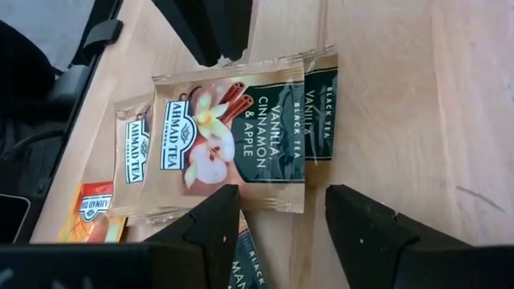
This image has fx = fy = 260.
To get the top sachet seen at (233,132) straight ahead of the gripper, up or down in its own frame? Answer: Shift up.
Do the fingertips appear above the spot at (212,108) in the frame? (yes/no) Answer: No.
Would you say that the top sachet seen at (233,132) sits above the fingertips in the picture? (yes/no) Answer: Yes.
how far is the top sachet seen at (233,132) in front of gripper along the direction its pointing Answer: About 1.4 cm, forward only.
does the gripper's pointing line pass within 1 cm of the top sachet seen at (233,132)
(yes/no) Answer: no
